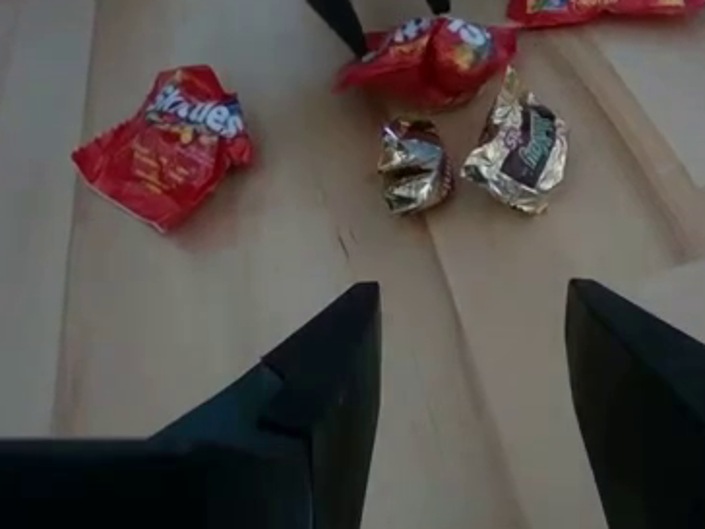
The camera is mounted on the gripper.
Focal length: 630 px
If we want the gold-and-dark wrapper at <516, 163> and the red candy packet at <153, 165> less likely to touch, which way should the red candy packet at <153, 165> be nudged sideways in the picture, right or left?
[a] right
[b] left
b
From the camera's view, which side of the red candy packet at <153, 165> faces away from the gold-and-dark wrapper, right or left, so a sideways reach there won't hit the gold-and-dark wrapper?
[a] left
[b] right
a
